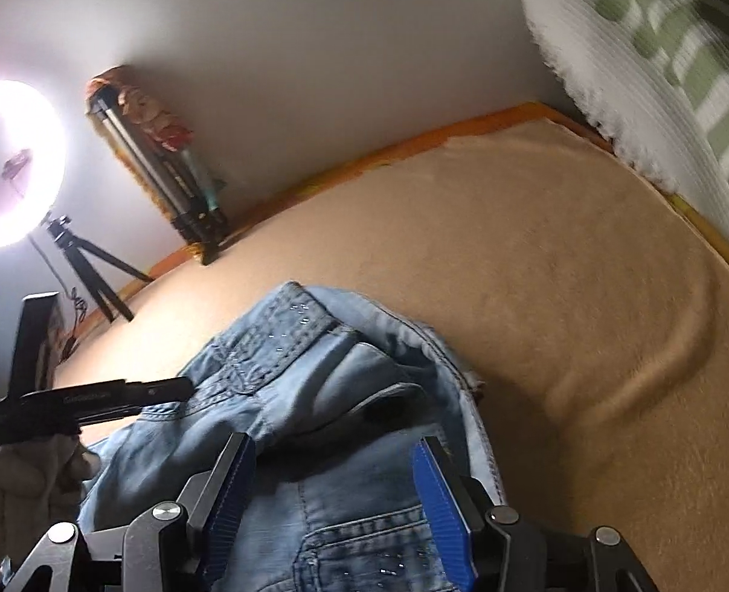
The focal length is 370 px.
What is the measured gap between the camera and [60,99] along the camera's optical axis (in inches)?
14.18

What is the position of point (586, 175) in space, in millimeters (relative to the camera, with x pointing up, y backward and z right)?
(123, -309, 220)

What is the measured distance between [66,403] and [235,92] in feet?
1.438

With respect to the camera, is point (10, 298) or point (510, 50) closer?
point (510, 50)

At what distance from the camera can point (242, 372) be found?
249 millimetres

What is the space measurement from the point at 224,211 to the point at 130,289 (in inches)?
8.64

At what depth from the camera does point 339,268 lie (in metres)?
0.349

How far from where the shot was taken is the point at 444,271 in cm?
29.5

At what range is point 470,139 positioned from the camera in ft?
1.410

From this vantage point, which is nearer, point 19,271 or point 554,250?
point 554,250

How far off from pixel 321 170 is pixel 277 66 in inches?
6.74

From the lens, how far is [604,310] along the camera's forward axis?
0.699ft

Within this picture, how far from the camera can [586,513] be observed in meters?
0.139

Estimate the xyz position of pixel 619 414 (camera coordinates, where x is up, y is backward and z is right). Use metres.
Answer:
(-0.060, -0.165, 0.144)

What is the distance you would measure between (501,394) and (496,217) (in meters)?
0.170

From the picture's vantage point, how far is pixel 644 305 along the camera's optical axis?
0.201 m

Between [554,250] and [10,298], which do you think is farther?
[10,298]

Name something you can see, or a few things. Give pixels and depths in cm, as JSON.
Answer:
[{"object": "blanket", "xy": [596, 311], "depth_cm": 21.5}]
